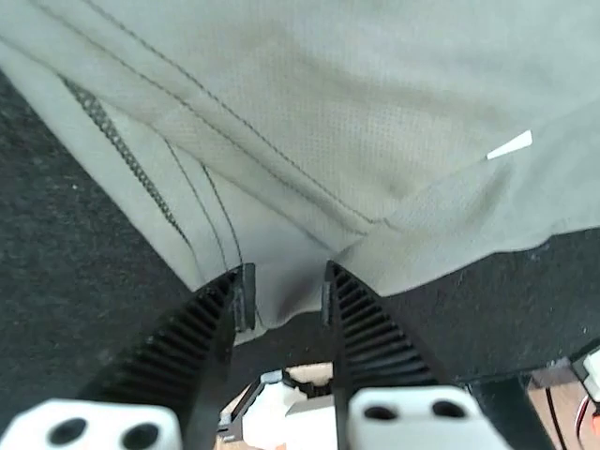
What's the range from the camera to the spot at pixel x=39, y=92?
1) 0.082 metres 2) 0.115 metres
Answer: 2
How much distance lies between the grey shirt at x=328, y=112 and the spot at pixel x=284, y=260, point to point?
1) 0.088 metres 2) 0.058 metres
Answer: 2
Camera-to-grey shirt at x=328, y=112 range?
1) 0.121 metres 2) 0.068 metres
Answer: 1
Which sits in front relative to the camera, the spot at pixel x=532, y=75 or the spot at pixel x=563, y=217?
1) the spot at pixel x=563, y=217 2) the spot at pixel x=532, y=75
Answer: 2
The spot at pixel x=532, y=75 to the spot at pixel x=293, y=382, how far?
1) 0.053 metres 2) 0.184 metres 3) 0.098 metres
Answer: 2
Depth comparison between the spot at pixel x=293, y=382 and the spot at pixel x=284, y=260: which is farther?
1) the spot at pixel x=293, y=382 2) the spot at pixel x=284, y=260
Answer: 1
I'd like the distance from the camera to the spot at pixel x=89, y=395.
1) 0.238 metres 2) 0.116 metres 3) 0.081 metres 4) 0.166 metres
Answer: 3
